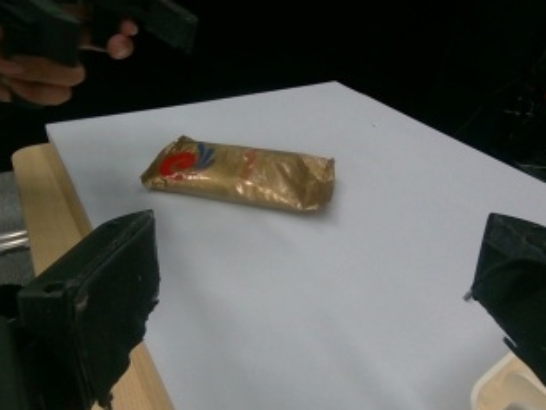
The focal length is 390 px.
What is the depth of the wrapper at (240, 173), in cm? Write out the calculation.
Real size ≈ 19.3 cm
Edge pixels: (153, 161), (332, 187)
Size in pixels = √((332 − 153)² + (187 − 161)²) = 181 px
Depth = focal length × real size / size in pixels = 390 × 19.3 / 181 = 41.6 cm
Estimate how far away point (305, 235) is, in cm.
36.9
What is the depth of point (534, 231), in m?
0.080
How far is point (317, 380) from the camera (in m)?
0.250
